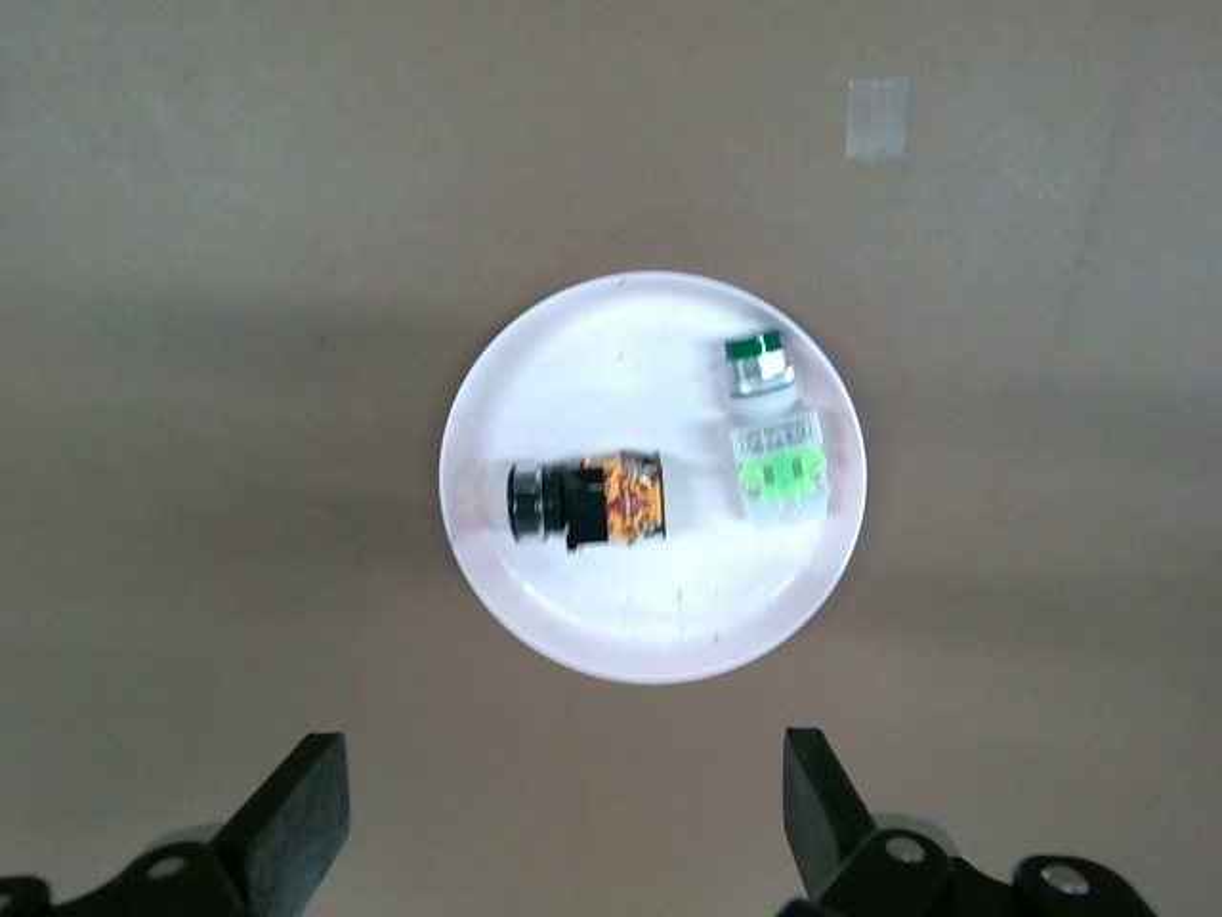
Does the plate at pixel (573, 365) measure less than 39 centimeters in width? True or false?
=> true
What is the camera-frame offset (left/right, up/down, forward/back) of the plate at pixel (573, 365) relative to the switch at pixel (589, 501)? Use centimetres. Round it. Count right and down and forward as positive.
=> -1, -6, 1
